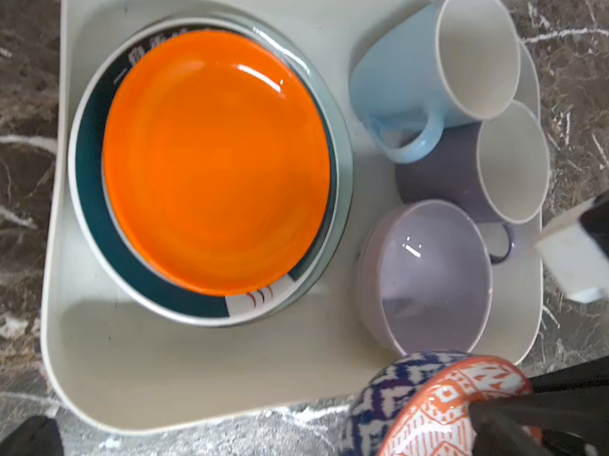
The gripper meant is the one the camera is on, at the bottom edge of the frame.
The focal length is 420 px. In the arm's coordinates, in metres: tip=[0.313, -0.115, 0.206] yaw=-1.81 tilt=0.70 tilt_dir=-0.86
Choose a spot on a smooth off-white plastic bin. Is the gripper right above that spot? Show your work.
Smooth off-white plastic bin: at (126, 367)
Where the gripper would land: (125, 315)
Offset right in the picture ≈ 0.001 m
Offset up in the picture ≈ -0.031 m
Picture right, in the arm's axes = (cos(yaw), sin(yaw)) = (cos(-1.81), sin(-1.81)) = (-0.237, -0.972)
Picture up, in the arm's axes = (-sin(yaw), cos(yaw)) = (0.972, -0.237)
Move = offset right · picture right + offset up · picture up = 0.001 · (-0.237, -0.972) + (-0.031) · (0.972, -0.237) = (-0.030, 0.006) m
Target = tip + move = (0.313, -0.115) + (-0.030, 0.006) = (0.283, -0.109) m
Distance to move = √((-0.030)² + 0.006²) = 0.031 m
Lined up (within 0.02 m)? 0.031 ≥ 0.02, so no
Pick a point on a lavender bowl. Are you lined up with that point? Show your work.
Lavender bowl: at (430, 276)
Where the gripper would land: (125, 315)
Offset right in the picture ≈ 0.241 m
Offset up in the picture ≈ 0.017 m
Picture right, in the arm's axes = (cos(yaw), sin(yaw)) = (cos(-1.81), sin(-1.81)) = (-0.237, -0.972)
Picture up, in the arm's axes = (-sin(yaw), cos(yaw)) = (0.972, -0.237)
Move = offset right · picture right + offset up · picture up = 0.241 · (-0.237, -0.972) + 0.017 · (0.972, -0.237) = (-0.041, -0.238) m
Target = tip + move = (0.313, -0.115) + (-0.041, -0.238) = (0.272, -0.353) m
Distance to move = √((-0.041)² + (-0.238)²) = 0.242 m
Lined up (within 0.02 m)? 0.242 ≥ 0.02, so no
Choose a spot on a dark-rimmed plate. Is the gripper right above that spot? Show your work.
Dark-rimmed plate: at (90, 167)
Where the gripper would land: (125, 315)
Offset right in the picture ≈ -0.027 m
Offset up in the picture ≈ 0.082 m
Picture right, in the arm's axes = (cos(yaw), sin(yaw)) = (cos(-1.81), sin(-1.81)) = (-0.237, -0.972)
Picture up, in the arm's axes = (-sin(yaw), cos(yaw)) = (0.972, -0.237)
Move = offset right · picture right + offset up · picture up = -0.027 · (-0.237, -0.972) + 0.082 · (0.972, -0.237) = (0.086, 0.007) m
Target = tip + move = (0.313, -0.115) + (0.086, 0.007) = (0.399, -0.108) m
Distance to move = √(0.086² + 0.007²) = 0.086 m
Lined up (within 0.02 m)? 0.086 ≥ 0.02, so no
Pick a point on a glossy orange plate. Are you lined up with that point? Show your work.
Glossy orange plate: at (216, 161)
Where the gripper would land: (125, 315)
Offset right in the picture ≈ 0.047 m
Offset up in the picture ≈ 0.092 m
Picture right, in the arm's axes = (cos(yaw), sin(yaw)) = (cos(-1.81), sin(-1.81)) = (-0.237, -0.972)
Picture up, in the arm's axes = (-sin(yaw), cos(yaw)) = (0.972, -0.237)
Move = offset right · picture right + offset up · picture up = 0.047 · (-0.237, -0.972) + 0.092 · (0.972, -0.237) = (0.078, -0.067) m
Target = tip + move = (0.313, -0.115) + (0.078, -0.067) = (0.391, -0.182) m
Distance to move = √(0.078² + (-0.067)²) = 0.103 m
Lined up (within 0.02 m)? 0.103 ≥ 0.02, so no
